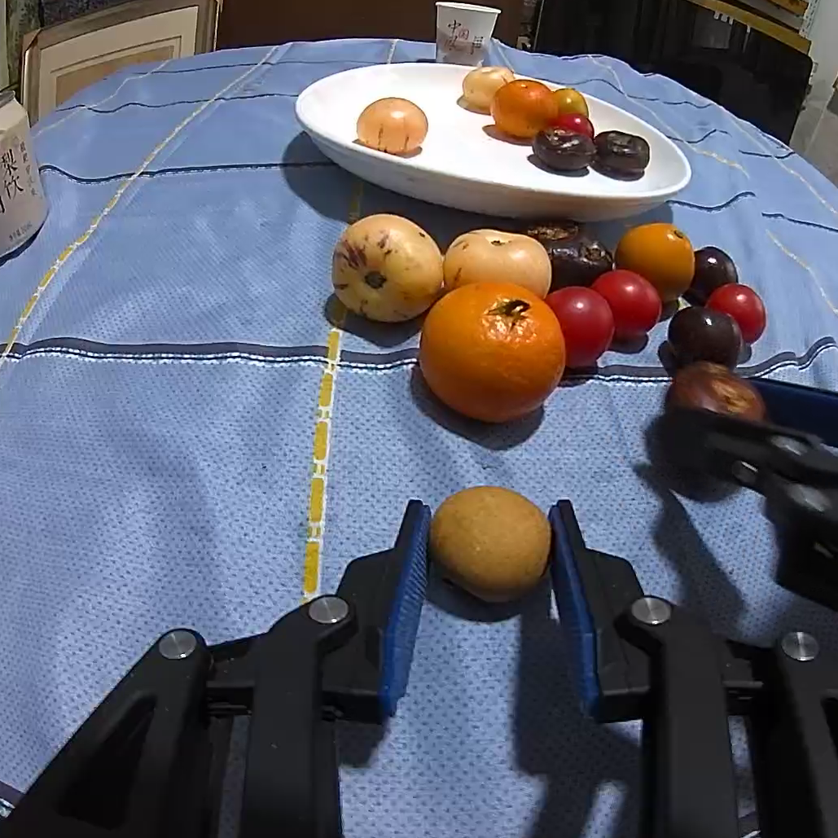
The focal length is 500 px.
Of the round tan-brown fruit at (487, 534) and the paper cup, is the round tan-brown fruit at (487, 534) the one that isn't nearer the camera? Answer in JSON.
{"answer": "no"}
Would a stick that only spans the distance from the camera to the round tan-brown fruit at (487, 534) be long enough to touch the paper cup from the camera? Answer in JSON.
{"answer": "no"}
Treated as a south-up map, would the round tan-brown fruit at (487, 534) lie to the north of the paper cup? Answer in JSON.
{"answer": "yes"}
